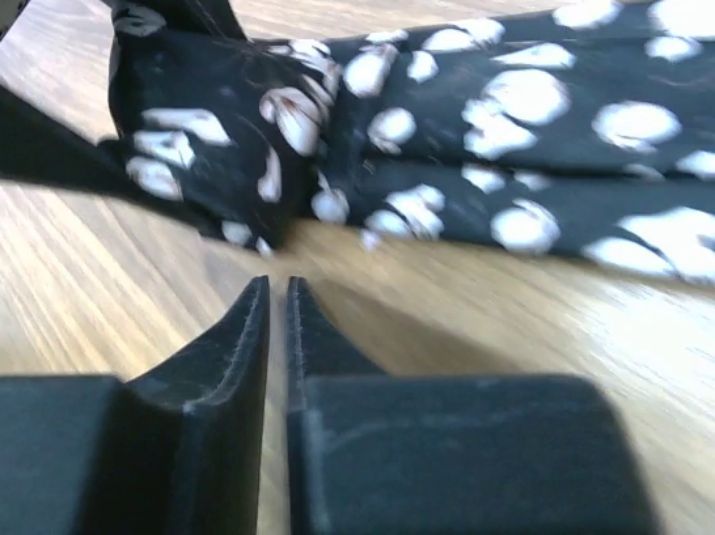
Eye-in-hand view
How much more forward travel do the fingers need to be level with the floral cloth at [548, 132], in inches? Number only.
0.4

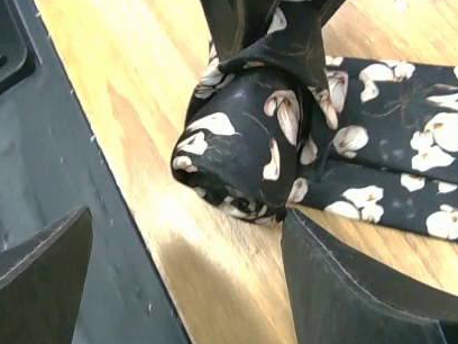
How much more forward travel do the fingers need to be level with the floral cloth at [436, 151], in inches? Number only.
1.1

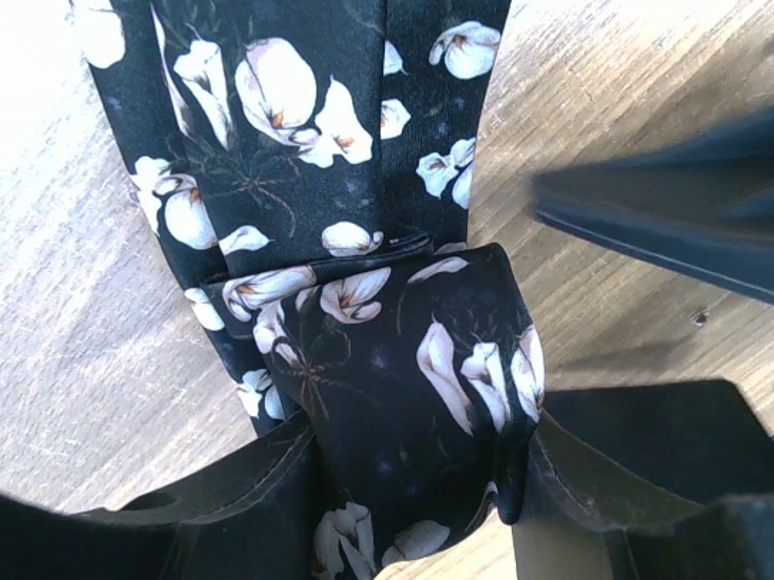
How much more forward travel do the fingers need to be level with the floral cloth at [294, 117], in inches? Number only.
0.3

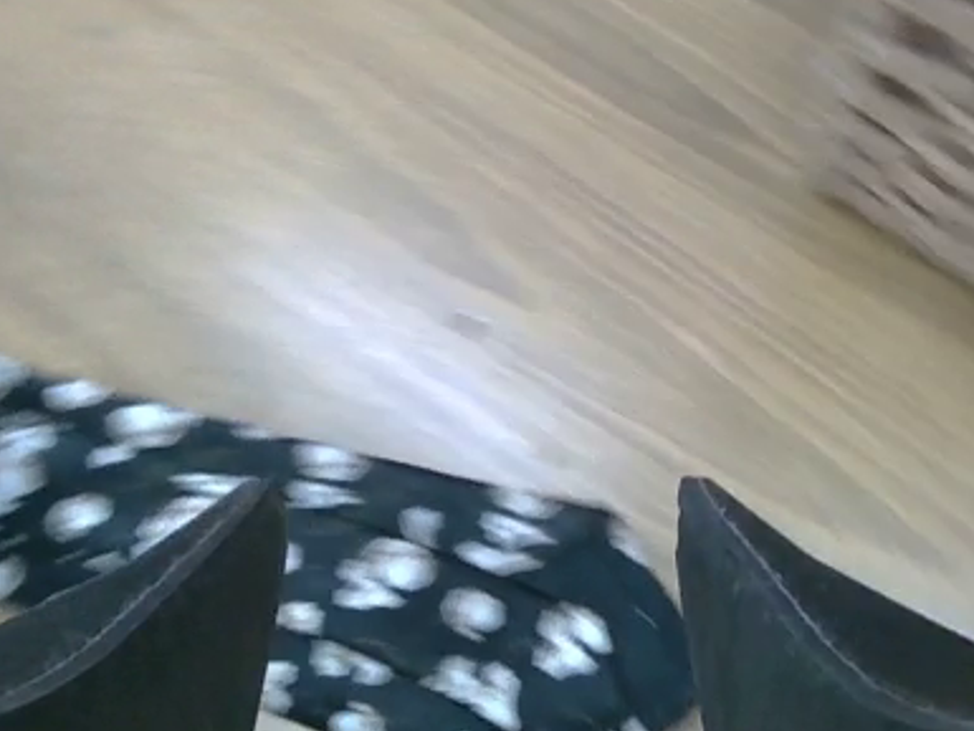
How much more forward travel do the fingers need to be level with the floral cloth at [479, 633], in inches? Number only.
1.4

